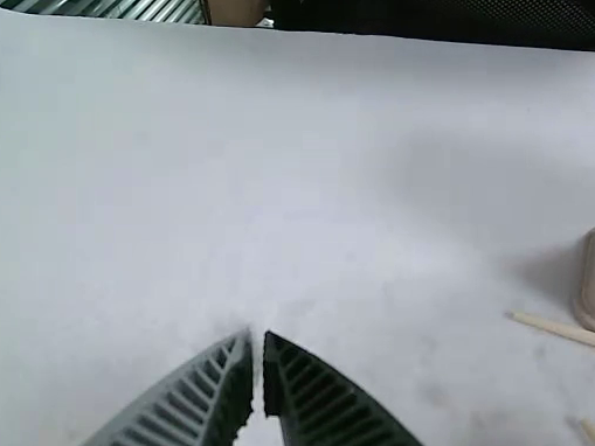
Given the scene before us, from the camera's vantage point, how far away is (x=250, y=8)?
102.6 cm

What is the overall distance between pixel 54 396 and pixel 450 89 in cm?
30.7

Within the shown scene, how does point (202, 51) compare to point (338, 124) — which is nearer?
point (338, 124)

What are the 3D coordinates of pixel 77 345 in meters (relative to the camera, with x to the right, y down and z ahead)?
(-0.104, 0.058, 0.247)

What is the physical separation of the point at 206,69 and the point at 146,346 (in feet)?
0.79

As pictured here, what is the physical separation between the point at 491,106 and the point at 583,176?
0.256 ft

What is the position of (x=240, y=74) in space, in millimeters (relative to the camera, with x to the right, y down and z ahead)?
(-43, -112, 400)

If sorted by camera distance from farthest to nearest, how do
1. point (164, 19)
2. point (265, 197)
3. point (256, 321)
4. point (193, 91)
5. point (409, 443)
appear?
point (164, 19) → point (193, 91) → point (265, 197) → point (256, 321) → point (409, 443)

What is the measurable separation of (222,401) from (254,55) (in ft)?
1.16

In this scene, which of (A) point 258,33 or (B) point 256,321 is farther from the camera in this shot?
(A) point 258,33

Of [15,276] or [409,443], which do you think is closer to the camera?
[409,443]

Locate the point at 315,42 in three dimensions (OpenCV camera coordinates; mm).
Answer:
(14, -142, 425)

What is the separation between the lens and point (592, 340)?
9.21 inches

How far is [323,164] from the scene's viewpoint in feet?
1.07

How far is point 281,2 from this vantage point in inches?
27.85

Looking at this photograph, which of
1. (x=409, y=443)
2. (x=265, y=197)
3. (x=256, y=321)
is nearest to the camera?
(x=409, y=443)

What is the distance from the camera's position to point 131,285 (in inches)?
10.63

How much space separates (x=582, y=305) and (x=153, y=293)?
0.20m

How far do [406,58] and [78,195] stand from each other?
0.25 meters

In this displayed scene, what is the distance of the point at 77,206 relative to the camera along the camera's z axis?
0.31m

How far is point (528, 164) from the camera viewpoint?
0.32 metres

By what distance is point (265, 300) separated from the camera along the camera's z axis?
0.26m

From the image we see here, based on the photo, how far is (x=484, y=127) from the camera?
1.118 feet
